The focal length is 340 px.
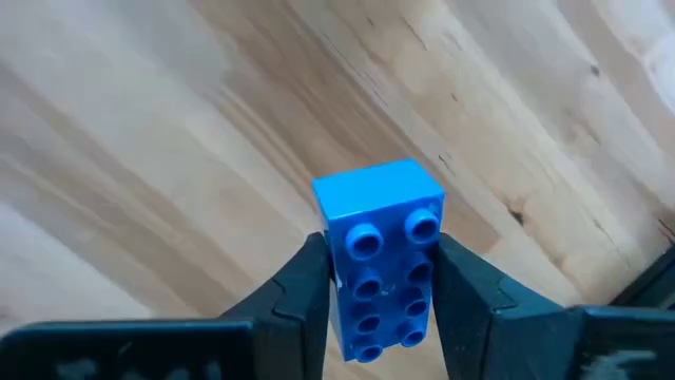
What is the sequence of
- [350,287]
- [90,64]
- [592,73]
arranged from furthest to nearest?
[592,73], [90,64], [350,287]

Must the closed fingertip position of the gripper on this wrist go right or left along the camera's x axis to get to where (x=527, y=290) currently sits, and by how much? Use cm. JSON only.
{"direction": "right", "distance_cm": 2.7}

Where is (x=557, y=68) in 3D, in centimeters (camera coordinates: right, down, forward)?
(11.5, -6.6, 18.3)

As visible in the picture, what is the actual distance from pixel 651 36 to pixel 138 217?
0.953 ft

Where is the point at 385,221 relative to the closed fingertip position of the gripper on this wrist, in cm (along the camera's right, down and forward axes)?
(0.0, -1.1, -2.1)

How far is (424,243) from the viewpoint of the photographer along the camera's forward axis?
3.57 inches

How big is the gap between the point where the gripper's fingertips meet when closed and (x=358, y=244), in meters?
0.023

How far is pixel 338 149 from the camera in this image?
0.179 m

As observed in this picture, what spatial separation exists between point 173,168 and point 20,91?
2.94 inches

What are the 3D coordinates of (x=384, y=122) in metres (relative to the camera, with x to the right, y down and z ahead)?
(0.021, -0.035, 0.179)

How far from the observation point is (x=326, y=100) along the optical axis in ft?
0.570

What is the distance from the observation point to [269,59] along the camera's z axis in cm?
16.7

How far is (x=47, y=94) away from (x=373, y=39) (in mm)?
158

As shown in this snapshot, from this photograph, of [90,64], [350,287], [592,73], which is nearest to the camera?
[350,287]

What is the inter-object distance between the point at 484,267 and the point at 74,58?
19.4cm

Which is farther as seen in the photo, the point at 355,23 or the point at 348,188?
the point at 355,23

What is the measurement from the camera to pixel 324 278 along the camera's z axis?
88 mm

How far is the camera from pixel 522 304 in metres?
0.064

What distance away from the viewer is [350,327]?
0.340ft

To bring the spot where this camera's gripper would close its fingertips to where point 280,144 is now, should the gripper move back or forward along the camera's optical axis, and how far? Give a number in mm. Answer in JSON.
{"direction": "forward", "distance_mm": 66}

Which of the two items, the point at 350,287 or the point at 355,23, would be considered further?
the point at 355,23

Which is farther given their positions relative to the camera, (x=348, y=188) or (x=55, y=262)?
(x=55, y=262)

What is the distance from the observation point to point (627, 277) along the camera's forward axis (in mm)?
212

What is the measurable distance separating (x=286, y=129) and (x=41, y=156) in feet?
0.388

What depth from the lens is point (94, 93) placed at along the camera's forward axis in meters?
0.161

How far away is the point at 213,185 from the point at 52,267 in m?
0.093

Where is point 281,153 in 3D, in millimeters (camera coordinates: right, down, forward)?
(-33, -19, 176)
